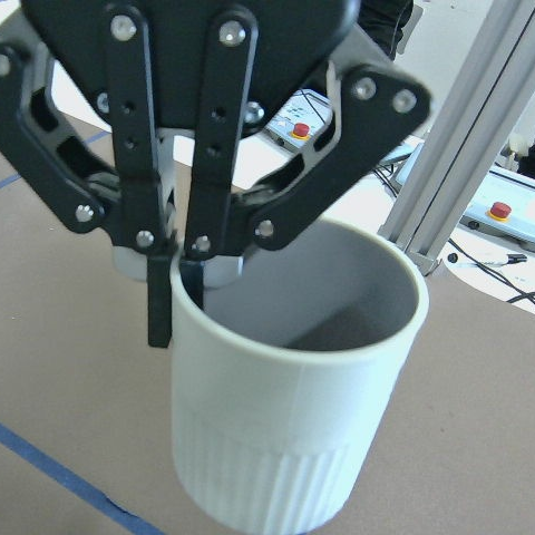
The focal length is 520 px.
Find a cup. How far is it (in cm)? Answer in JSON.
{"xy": [287, 365], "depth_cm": 12.4}
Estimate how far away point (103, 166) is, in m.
0.139
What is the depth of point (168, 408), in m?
0.366
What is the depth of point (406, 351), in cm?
13.6
